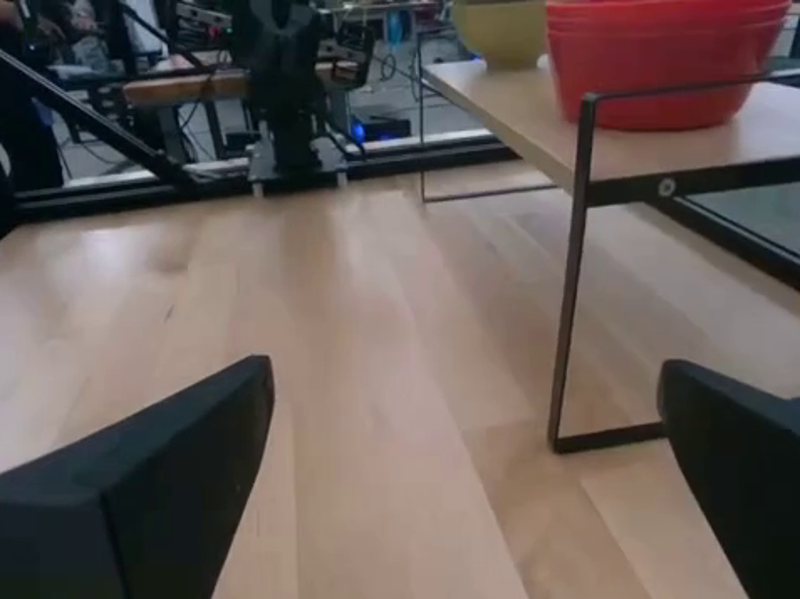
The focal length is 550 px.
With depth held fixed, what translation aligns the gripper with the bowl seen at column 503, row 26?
Right by 6.3 cm; up by 11.6 cm.
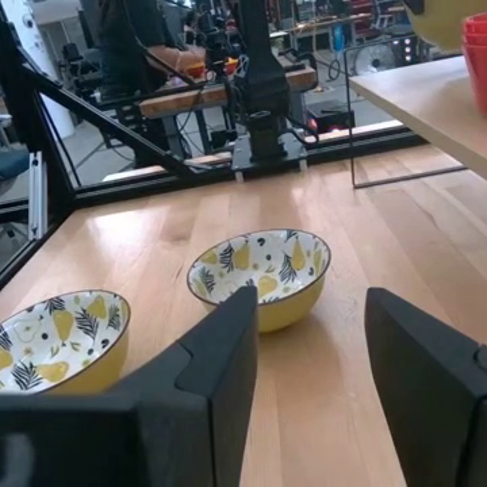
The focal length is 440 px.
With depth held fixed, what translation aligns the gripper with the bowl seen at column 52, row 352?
Left by 19.3 cm; down by 15.5 cm.
